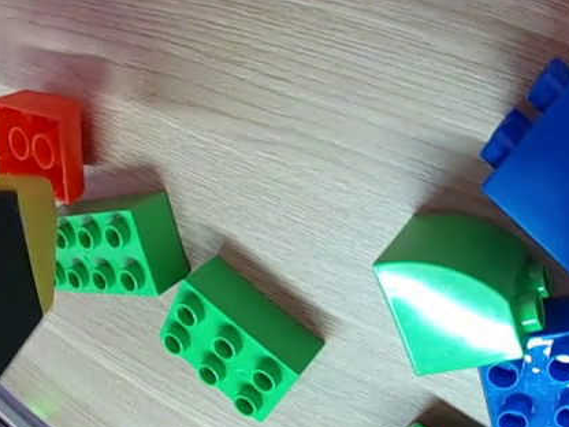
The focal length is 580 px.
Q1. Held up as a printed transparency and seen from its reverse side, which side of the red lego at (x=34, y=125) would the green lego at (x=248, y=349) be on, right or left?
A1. left

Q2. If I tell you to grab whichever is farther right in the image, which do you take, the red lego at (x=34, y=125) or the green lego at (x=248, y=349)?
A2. the green lego

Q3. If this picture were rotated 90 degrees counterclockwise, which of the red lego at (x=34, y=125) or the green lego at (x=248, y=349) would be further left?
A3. the red lego

